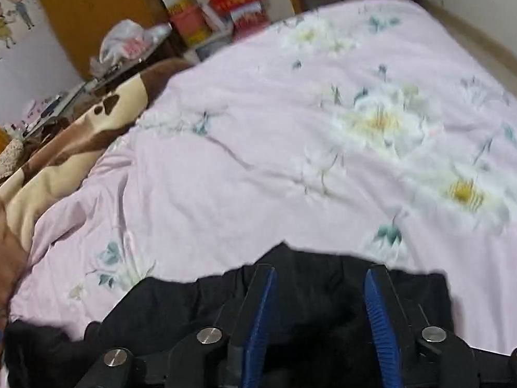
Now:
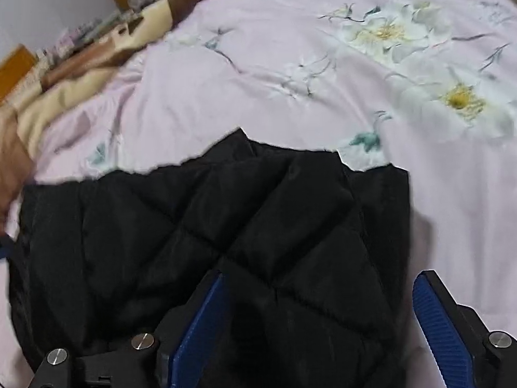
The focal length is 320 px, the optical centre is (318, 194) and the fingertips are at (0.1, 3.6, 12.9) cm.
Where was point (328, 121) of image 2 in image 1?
[350, 219]
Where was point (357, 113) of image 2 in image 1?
[377, 211]
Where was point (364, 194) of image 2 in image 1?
[420, 297]
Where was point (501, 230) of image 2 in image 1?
[511, 297]
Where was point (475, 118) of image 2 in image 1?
[478, 209]
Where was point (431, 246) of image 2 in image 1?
[461, 318]
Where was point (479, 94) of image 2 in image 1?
[479, 188]
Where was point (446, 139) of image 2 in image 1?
[460, 232]
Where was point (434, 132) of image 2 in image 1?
[449, 226]
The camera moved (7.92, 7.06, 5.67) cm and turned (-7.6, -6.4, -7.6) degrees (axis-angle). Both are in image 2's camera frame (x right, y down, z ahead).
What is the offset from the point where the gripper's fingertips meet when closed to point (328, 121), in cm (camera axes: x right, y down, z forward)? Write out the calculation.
Same point in image 1: (350, 219)
Lens distortion: small
Corrected for the turn = (350, 219) rotated by (7.6, 6.4, 7.6) degrees = (386, 183)
Shift in y = 183 - 121 = 62 px
Pixels from centre = 183 - 194 = -11 px
Depth = (focal length × move down - pixels from centre × move ahead) / shift = (320 × 7.06 - (-11) × 5.67) / 62 = (2259.2 - (-62.37)) / 62 = 2321.57 / 62 = 37.4 cm
Right of the camera ≈ 1.2 cm
Down from the camera ≈ -8.7 cm
Offset = (right, down, depth) - fingertips = (1.2, -8.7, 37.4) - (0.1, 3.6, 12.9) = (1.1, -12.3, 24.5) cm
If I closed now, would that point be between the fingertips? no
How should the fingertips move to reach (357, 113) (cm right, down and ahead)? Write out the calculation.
Same point in image 1: (377, 211)
Lens distortion: small
Corrected for the turn = (377, 211) rotated by (7.6, 6.4, 7.6) degrees = (415, 179)
Shift in y = 179 - 113 = 66 px
Pixels from centre = 179 - 194 = -15 px
Depth = (focal length × move down - pixels from centre × move ahead) / shift = (320 × 7.06 - (-15) × 5.67) / 66 = (2259.2 - (-85.05)) / 66 = 2344.25 / 66 = 35.5 cm
Right of the camera ≈ 4.5 cm
Down from the camera ≈ -9.2 cm
Offset = (right, down, depth) - fingertips = (4.5, -9.2, 35.5) - (0.1, 3.6, 12.9) = (4.4, -12.8, 22.6) cm
If I closed now, would that point be between the fingertips? no
